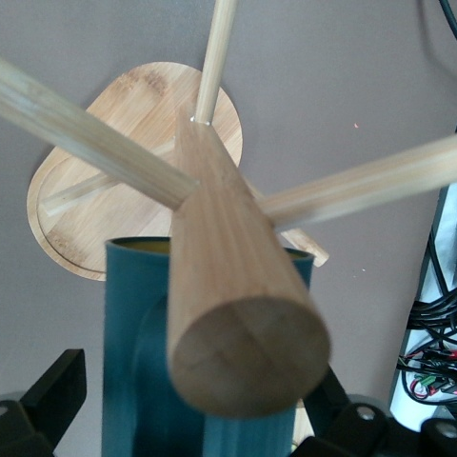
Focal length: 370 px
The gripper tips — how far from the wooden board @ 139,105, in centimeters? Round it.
Something like 22 cm.

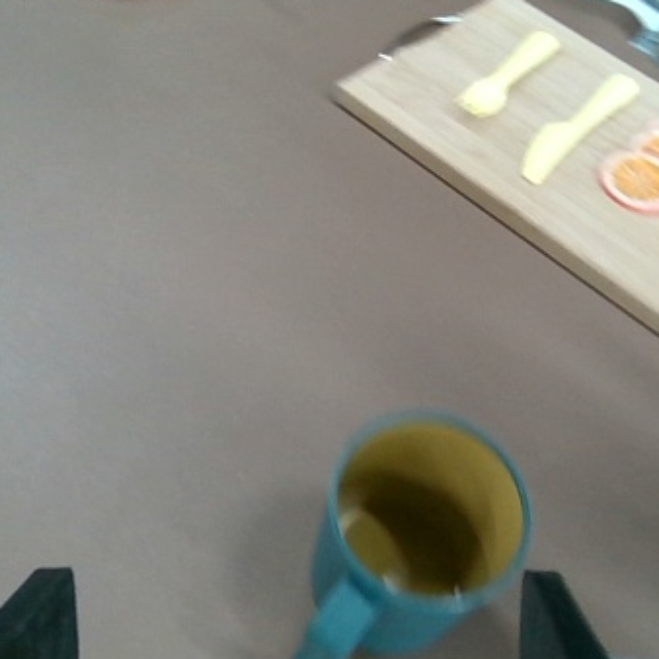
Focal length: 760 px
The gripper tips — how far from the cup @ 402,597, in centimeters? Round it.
Something like 14 cm.

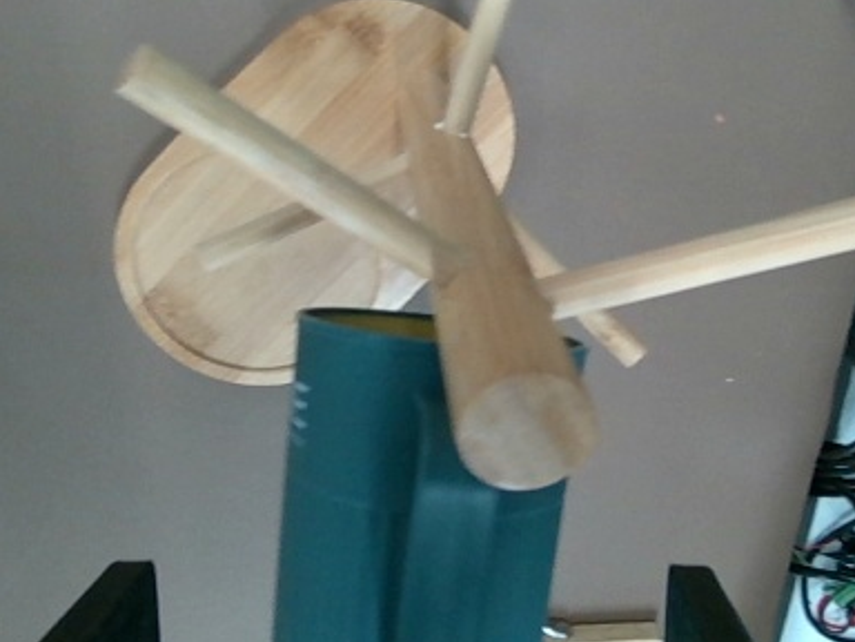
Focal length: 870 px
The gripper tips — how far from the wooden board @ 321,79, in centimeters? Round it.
Something like 28 cm.

